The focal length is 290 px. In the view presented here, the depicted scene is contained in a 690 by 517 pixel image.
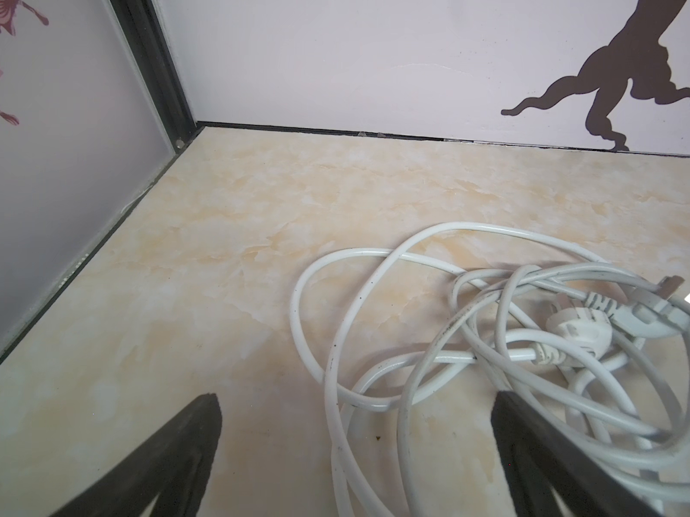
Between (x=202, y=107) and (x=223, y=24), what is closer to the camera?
(x=223, y=24)

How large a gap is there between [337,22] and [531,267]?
13.10 inches

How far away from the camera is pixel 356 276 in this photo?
23.5cm

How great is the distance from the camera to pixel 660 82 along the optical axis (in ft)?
1.156

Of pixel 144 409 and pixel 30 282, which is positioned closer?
pixel 144 409

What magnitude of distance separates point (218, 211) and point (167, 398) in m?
0.163

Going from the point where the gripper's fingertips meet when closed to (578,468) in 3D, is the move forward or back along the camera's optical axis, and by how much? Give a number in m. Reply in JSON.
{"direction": "back", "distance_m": 0.033}

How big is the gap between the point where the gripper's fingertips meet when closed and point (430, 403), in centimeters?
10.2

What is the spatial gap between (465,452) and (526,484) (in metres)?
0.091

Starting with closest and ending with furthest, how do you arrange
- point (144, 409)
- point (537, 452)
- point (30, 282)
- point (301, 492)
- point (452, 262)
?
point (537, 452)
point (301, 492)
point (144, 409)
point (452, 262)
point (30, 282)

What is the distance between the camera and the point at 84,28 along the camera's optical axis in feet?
0.954

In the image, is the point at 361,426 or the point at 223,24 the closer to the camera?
the point at 361,426

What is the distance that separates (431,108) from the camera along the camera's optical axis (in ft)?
1.289

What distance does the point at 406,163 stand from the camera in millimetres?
344

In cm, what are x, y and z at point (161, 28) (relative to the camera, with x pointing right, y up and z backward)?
(-22.4, 26.3, -34.8)

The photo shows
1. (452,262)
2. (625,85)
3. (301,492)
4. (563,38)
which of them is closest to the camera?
(301,492)

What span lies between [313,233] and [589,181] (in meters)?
0.327

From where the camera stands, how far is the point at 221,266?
24.3 centimetres

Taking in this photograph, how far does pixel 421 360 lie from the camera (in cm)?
17.1

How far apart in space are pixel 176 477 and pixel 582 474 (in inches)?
3.95

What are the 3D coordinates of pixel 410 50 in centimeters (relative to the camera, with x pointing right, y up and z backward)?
(8.3, 24.4, -35.0)

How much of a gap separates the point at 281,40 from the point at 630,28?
16.48 inches

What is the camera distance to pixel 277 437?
167mm

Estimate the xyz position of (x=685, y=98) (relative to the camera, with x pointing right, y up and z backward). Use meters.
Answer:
(0.455, 0.199, -0.362)

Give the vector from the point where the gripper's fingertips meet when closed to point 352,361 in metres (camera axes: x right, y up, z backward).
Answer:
(0.003, -0.016, -0.096)

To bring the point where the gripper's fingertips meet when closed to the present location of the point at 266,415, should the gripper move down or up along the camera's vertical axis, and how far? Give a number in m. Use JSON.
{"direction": "down", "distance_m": 0.038}

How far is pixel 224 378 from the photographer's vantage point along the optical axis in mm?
187
